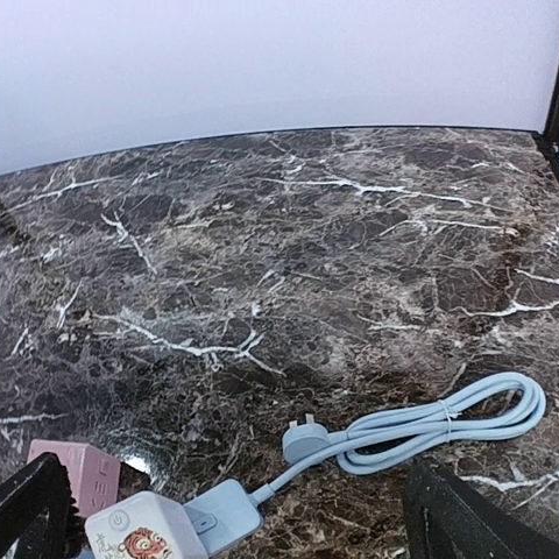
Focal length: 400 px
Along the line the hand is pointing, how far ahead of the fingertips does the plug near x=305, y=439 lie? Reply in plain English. Depth-wise, along the approach, the plug near x=305, y=439 lies in front of the fingers by 13.4 cm.
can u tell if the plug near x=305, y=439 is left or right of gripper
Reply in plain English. For alignment with the plug near x=305, y=439, the direction of travel is right.
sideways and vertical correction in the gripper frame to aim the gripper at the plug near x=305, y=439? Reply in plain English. The in-plane displacement from the gripper axis to the plug near x=305, y=439 amounts to 4.9 cm right and 13.4 cm down.
